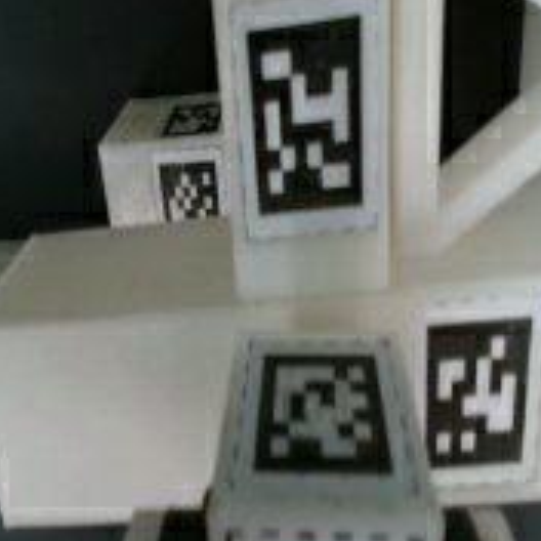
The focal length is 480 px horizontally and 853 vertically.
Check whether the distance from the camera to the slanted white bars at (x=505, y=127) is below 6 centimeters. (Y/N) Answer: N
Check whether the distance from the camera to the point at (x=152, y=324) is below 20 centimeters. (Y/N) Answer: Y
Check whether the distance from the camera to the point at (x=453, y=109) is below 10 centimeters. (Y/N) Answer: N
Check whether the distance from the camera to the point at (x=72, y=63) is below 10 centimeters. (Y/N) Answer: N
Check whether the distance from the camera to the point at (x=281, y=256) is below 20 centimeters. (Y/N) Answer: Y
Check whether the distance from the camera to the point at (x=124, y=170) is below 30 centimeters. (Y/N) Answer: Y
